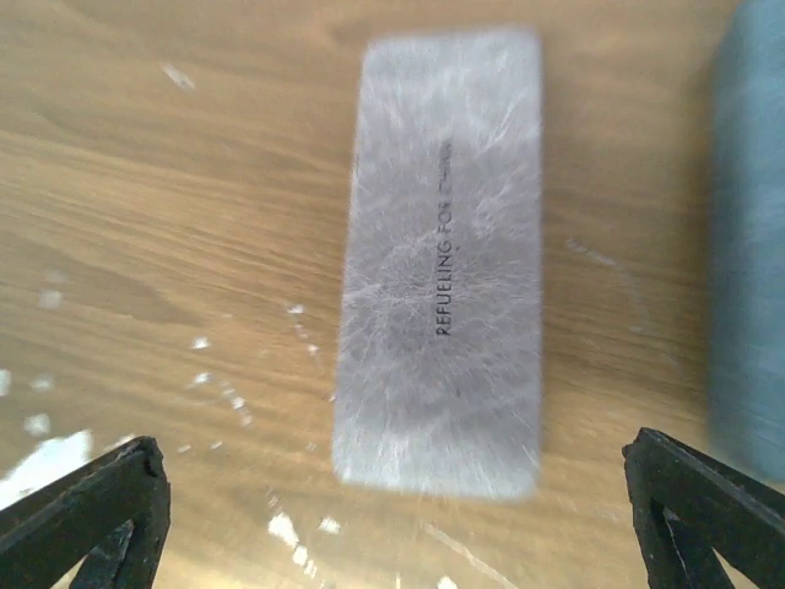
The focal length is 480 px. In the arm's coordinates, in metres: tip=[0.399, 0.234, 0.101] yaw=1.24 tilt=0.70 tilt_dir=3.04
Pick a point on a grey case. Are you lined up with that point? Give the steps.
Grey case: pixel (437, 393)
Going straight down, the gripper lands at: (431, 440)
Error right in the picture ≈ 0.002 m
Error up in the picture ≈ 0.015 m
Picture right, in the arm's axes = (cos(yaw), sin(yaw)) = (cos(1.24), sin(1.24)) = (0.325, 0.946)
Picture up, in the arm's axes = (-sin(yaw), cos(yaw)) = (-0.946, 0.325)
Move = error right × picture right + error up × picture up = 0.002 × (0.325, 0.946) + 0.015 × (-0.946, 0.325) = (-0.014, 0.007) m
Target = tip + move = (0.399, 0.234) + (-0.014, 0.007) = (0.385, 0.241) m
Length of the move = √((-0.014)² + 0.007²) = 0.016 m
Lined up (within 0.02 m)? 0.016 < 0.02, so yes
